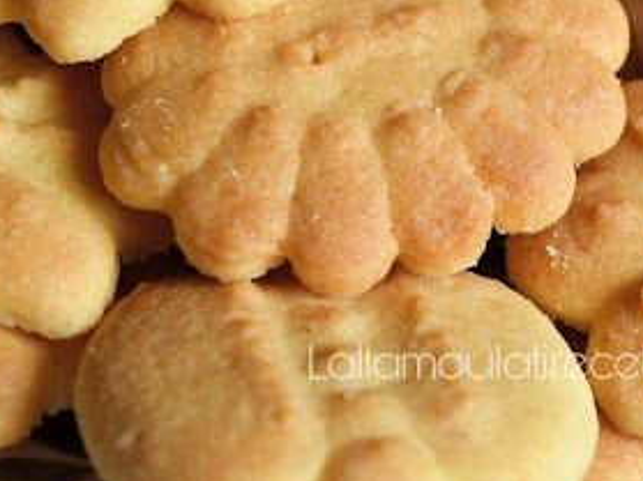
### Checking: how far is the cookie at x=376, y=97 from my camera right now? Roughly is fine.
It's roughly 21 centimetres from the lens.

